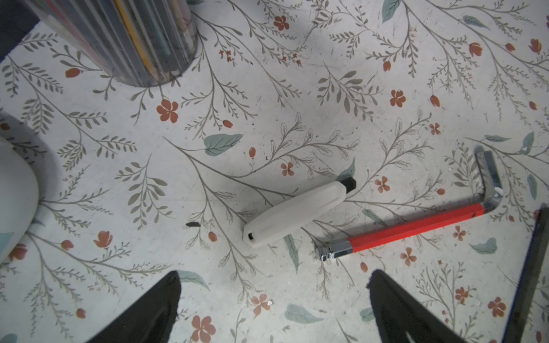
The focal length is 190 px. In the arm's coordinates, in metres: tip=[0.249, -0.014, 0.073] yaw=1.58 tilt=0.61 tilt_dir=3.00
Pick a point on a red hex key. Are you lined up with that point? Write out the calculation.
Red hex key: at (416, 229)
Where the gripper would land if lowered vertically: (264, 249)
Offset right in the picture ≈ 0.125 m
Offset up in the picture ≈ 0.016 m
Picture right, in the arm's axes = (cos(yaw), sin(yaw)) = (cos(1.58), sin(1.58)) = (-0.009, 1.000)
Picture up, in the arm's axes = (-sin(yaw), cos(yaw)) = (-1.000, -0.009)
Move = offset right × picture right + offset up × picture up = 0.125 × (-0.009, 1.000) + 0.016 × (-1.000, -0.009) = (-0.017, 0.125) m
Target = tip + move = (0.249, -0.014) + (-0.017, 0.125) = (0.232, 0.111) m
Length of the move = √((-0.017)² + 0.125²) = 0.126 m
Lined up (within 0.02 m)? 0.126 ≥ 0.02, so no
